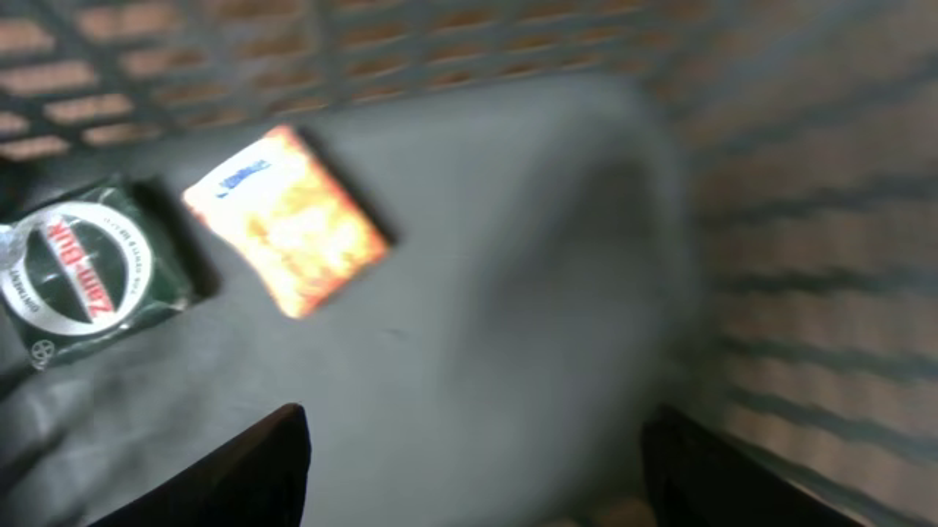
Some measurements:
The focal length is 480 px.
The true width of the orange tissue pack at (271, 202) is 5.2 cm.
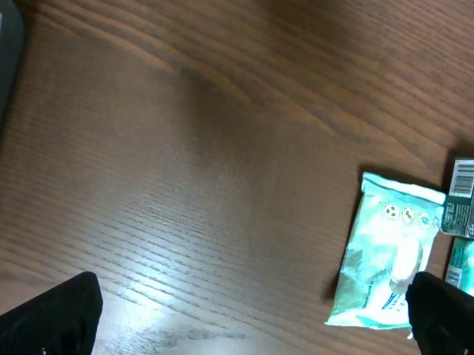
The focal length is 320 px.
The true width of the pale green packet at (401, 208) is 5.9 cm.
